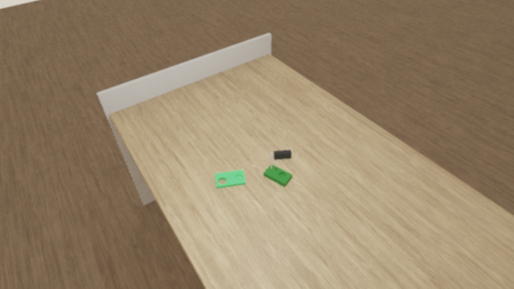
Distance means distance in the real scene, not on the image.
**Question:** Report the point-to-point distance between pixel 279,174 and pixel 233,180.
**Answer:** 0.155 m.

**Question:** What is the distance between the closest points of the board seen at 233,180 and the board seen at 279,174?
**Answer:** 0.063 m.

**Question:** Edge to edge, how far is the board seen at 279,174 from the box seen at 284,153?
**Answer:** 0.034 m.

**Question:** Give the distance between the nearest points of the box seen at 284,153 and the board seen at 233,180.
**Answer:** 0.119 m.

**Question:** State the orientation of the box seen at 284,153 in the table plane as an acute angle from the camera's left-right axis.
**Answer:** 6 deg.

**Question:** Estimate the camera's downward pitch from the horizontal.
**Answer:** 45 deg.

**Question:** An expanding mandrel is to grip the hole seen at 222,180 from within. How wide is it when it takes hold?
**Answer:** 0.029 m.

